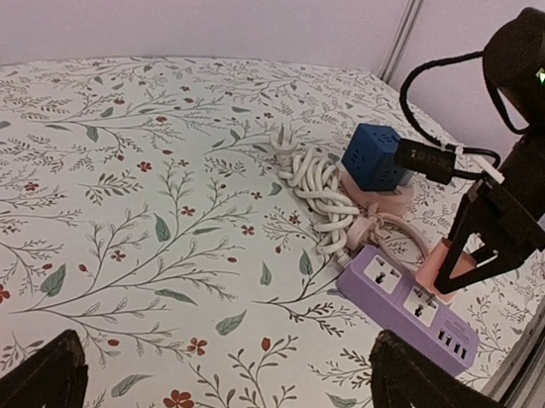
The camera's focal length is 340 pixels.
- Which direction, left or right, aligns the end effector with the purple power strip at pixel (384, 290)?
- In the photo, the purple power strip at pixel (384, 290) is found to the right of the gripper.
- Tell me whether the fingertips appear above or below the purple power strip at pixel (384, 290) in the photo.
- In the photo, the fingertips are below the purple power strip at pixel (384, 290).
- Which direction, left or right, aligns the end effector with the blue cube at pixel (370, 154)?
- In the photo, the blue cube at pixel (370, 154) is found to the right of the gripper.
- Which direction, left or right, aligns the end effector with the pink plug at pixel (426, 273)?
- In the photo, the pink plug at pixel (426, 273) is found to the right of the gripper.
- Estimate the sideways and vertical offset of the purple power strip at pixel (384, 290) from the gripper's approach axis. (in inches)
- To line the gripper up with the purple power strip at pixel (384, 290) in its own frame, it should move 5.5 inches to the right and 4.5 inches down.
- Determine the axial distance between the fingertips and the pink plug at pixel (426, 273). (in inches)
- The remaining forward travel before the fingers are even with the pink plug at pixel (426, 273) is 5.3 inches.
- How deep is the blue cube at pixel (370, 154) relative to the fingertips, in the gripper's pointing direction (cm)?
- The approach depth from the fingertips to the blue cube at pixel (370, 154) is about 27.7 centimetres.
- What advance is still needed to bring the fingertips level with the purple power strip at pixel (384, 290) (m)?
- In the pointing direction, the distance still to close between the jaws and the purple power strip at pixel (384, 290) is 0.142 metres.
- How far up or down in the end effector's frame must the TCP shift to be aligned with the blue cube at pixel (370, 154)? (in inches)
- For the arm to point straight at the blue cube at pixel (370, 154), its up/down shift in the tool frame is 1.4 inches down.
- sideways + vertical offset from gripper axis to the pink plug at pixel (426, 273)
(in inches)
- The alignment correction needed for the pink plug at pixel (426, 273) in the gripper's own frame is 6.8 inches to the right and 3.6 inches down.
